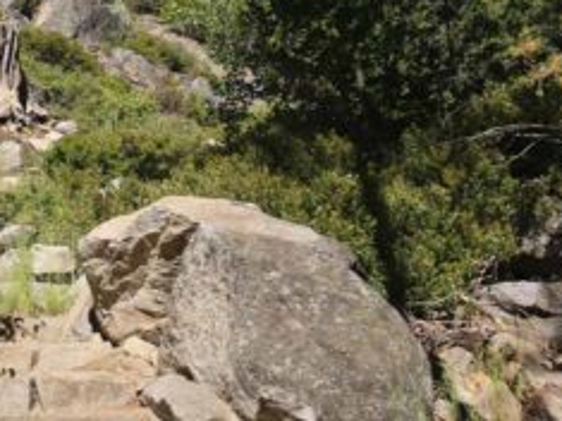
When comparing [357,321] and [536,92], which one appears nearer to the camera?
[357,321]

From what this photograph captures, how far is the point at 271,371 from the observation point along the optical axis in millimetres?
6353

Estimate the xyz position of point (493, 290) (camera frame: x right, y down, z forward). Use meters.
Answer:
(1.81, 0.70, 8.73)

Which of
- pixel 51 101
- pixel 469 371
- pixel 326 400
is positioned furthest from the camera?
pixel 51 101

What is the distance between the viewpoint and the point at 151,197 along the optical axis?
1079cm

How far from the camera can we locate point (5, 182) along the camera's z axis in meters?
15.8

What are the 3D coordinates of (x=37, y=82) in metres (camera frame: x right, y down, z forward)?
(-7.12, -3.77, 26.81)

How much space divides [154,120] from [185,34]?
16596 millimetres

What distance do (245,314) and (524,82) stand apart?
18.6ft

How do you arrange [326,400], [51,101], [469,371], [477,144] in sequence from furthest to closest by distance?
[51,101] > [477,144] > [469,371] > [326,400]

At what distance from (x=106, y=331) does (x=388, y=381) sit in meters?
2.83

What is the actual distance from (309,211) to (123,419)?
340 centimetres

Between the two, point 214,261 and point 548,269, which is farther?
point 548,269

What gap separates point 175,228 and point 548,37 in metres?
6.17

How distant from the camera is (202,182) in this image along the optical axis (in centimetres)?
1008

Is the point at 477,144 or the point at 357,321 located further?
the point at 477,144

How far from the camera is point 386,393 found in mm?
6320

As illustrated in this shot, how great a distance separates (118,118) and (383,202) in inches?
627

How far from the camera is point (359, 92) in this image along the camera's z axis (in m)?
11.0

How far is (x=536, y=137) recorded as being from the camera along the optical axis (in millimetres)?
8946

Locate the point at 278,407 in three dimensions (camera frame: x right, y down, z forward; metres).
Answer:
(-0.03, 1.28, 6.22)

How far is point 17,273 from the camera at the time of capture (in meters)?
9.22

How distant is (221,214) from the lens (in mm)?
7704
